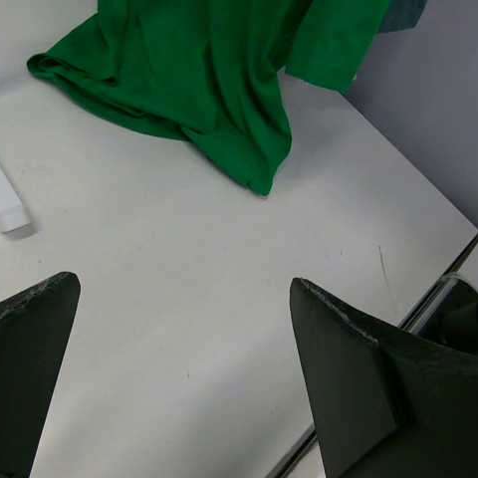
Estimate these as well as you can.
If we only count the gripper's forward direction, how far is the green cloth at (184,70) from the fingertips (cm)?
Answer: 42.7cm.
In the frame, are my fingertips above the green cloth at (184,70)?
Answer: No.
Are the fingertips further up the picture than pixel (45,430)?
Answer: Yes.
